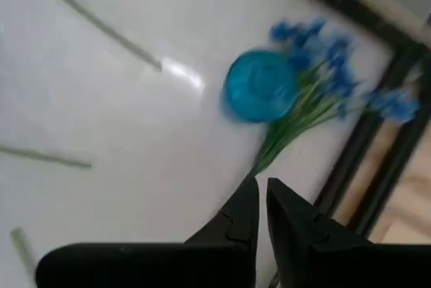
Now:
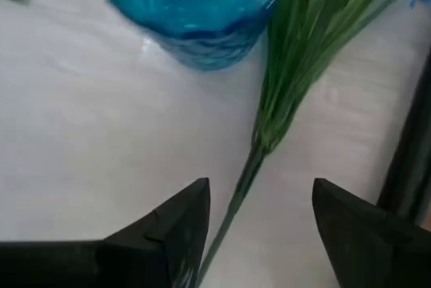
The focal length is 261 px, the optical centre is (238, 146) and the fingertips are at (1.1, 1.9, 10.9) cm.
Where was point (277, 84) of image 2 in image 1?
[268, 141]
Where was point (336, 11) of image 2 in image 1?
[305, 115]
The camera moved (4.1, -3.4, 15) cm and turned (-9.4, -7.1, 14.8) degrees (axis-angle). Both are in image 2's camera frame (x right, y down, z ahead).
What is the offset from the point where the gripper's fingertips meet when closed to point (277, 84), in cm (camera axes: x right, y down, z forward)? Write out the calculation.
In image 1: (268, 141)
Lens distortion: small
With the camera's turn undone = (268, 141) rotated by (9.4, 7.1, -14.8) degrees = (294, 85)
Disparity in x = 294 − 277 = 17 px
Pixels from centre = 294 − 238 = 56 px
Depth = (focal length × move right − pixels from centre × move ahead) / disparity = (261 × 4.1 − 56 × 15) / 17 = (1070.1 − 840) / 17 = 230.1 / 17 = 13.5 cm
Right of the camera = (x − centre x) × depth / focal length = (277 − 238) × 13.5 / 261 = 2.0 cm
Down from the camera = (y − centre y) × depth / focal length = (84 − 146) × 13.5 / 261 = -3.2 cm
From the fingertips = (right, down, depth) − fingertips = (2.0, -3.2, 13.5) − (1.1, 1.9, 10.9) = (0.9, -5.1, 2.6) cm
Between the fingers? no
